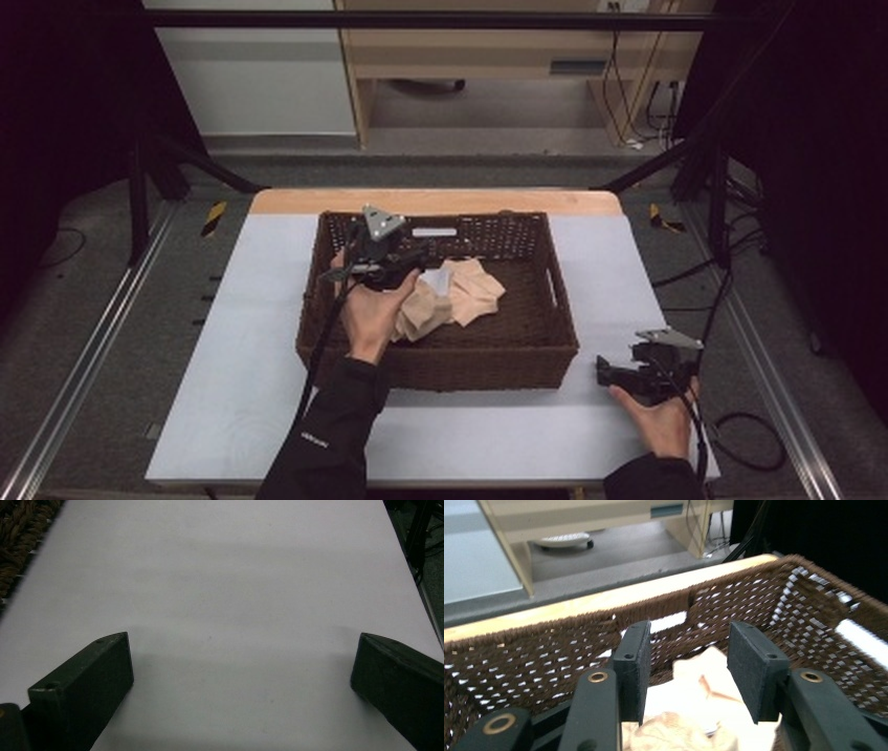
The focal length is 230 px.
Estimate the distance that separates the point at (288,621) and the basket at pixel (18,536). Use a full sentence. The segment joining the point at (288,621) and the basket at pixel (18,536) has a length of 20.2 centimeters.
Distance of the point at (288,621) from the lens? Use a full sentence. From where the picture was taken, the point at (288,621) is about 15.0 centimeters away.
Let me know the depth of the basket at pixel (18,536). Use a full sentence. Seen from the camera, the basket at pixel (18,536) lies at a depth of 16.4 centimeters.
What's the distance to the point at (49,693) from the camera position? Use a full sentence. The picture puts the point at (49,693) at a depth of 5.7 centimeters.
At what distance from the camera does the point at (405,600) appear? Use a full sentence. In camera coordinates, the point at (405,600) has a depth of 15.9 centimeters.
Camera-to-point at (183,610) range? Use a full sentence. The distance between the lens and the point at (183,610) is 15.3 centimeters.
